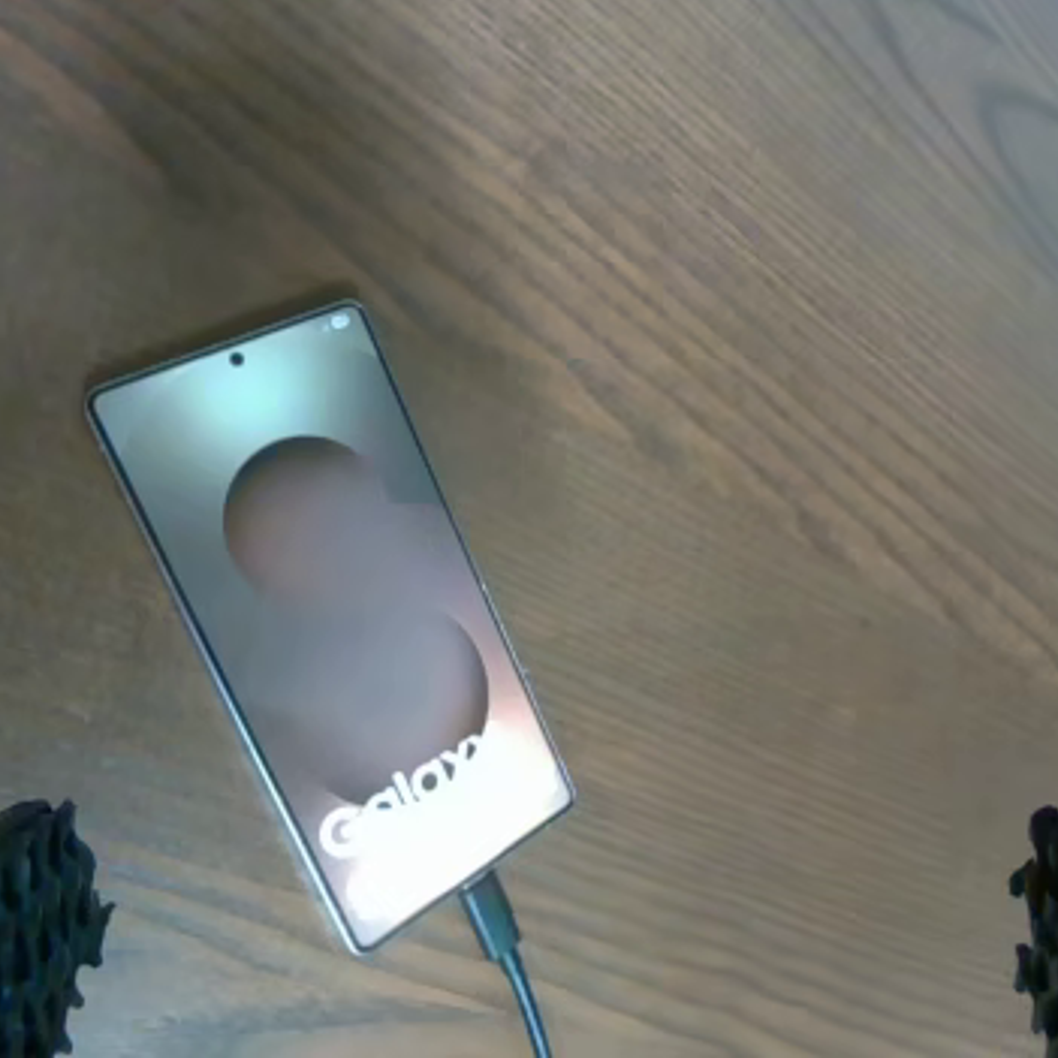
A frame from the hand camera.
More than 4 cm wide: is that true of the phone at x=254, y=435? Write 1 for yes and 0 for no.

1

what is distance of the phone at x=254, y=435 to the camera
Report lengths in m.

It's 0.254 m away.

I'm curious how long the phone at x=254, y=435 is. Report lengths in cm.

Roughly 16.3 cm at its longest.

